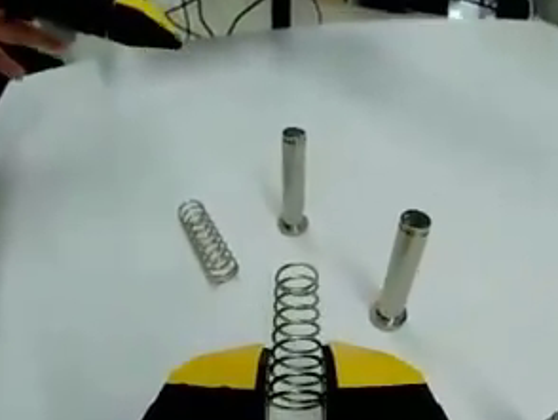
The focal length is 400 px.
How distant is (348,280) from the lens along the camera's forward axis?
192 millimetres

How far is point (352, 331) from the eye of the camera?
0.553 feet

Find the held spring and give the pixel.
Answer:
(298, 331)

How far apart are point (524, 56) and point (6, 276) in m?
0.715

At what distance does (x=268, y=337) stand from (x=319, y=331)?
0.022 meters

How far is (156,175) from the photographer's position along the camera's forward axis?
0.868ft

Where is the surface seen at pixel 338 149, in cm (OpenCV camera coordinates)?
(4.4, -4.4, 29.1)

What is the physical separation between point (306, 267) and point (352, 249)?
0.027 meters

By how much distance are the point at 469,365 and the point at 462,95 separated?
1.039 feet

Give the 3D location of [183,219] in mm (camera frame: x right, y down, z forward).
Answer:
(-53, 6, 218)

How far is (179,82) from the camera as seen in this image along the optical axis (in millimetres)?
407

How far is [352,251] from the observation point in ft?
0.682

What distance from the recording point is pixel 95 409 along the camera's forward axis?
0.135m

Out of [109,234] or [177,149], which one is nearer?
[109,234]

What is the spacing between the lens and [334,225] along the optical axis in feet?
0.736

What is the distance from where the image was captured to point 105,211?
0.768 feet

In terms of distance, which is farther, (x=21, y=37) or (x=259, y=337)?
(x=21, y=37)

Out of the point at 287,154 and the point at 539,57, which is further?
the point at 539,57
